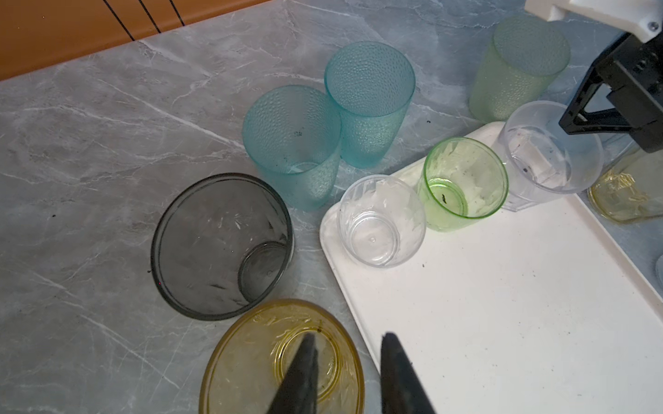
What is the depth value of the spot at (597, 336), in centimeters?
Around 29.5 centimeters.
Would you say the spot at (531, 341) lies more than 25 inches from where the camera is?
No.
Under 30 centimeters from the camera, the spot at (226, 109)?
No.
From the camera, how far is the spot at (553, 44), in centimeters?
Somewhere near 29.8 centimeters.
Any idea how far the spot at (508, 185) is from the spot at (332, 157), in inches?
They're about 6.1 inches apart.
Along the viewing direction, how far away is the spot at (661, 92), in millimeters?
Its depth is about 172 millimeters.
